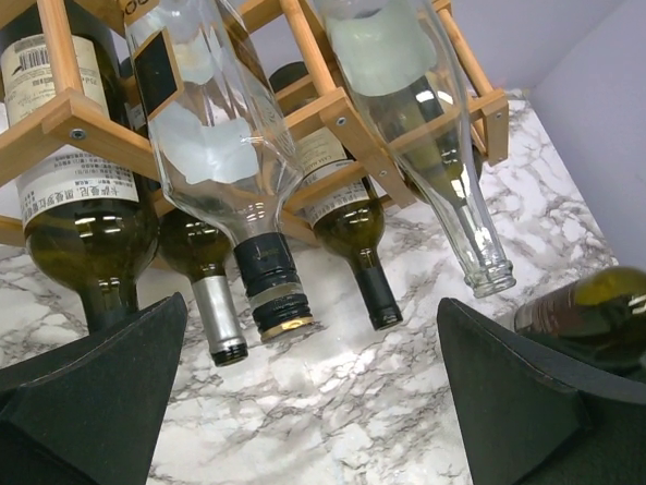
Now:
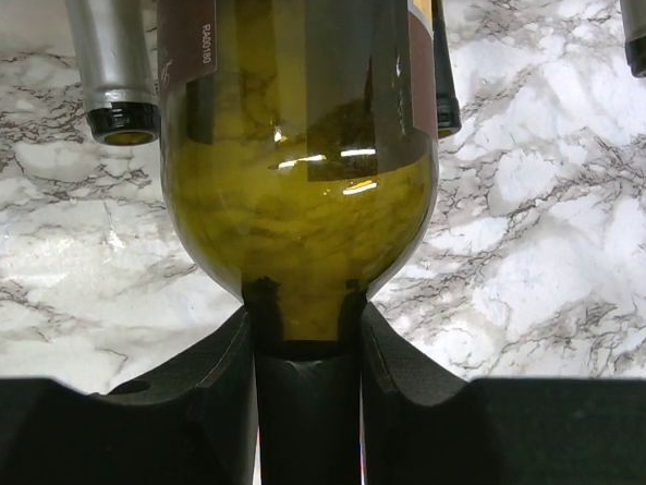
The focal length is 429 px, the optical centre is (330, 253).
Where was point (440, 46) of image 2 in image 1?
[383, 280]
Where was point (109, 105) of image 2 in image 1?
[226, 348]
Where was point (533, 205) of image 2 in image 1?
hidden
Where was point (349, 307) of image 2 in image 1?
moved
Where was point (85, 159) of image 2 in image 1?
[184, 374]
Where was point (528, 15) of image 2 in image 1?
[433, 231]
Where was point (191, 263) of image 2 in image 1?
[253, 430]
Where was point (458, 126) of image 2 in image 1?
[402, 320]
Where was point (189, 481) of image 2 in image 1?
on the gripper
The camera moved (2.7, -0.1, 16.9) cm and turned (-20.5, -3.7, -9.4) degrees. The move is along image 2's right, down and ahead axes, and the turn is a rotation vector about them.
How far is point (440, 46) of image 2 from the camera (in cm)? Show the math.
Match in image 1: (383, 280)
Lens distortion: small
Corrected for the turn = (383, 280) rotated by (20.5, 3.7, 9.4) degrees = (422, 134)
Shift in y = 134 - 46 = 88 px
Pixels from centre = 134 - 253 = -119 px
Depth = (focal length · move down - pixels from centre · move ahead) / shift = (429 · (-0.1) - (-119) · 16.9) / 88 = (-42.9 - (-2011.1)) / 88 = 1968.2 / 88 = 22.4 cm
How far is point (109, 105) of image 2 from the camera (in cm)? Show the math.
Match in image 1: (226, 348)
Lens distortion: small
Corrected for the turn = (226, 348) rotated by (20.5, 3.7, 9.4) degrees = (255, 177)
Shift in x = 255 - 109 = 146 px
Pixels from centre = 255 - 330 = -75 px
Depth = (focal length · move right - pixels from centre · move ahead) / shift = (429 · 2.7 - (-75) · 16.9) / 146 = (1158.3 - (-1267.5)) / 146 = 2425.8 / 146 = 16.6 cm
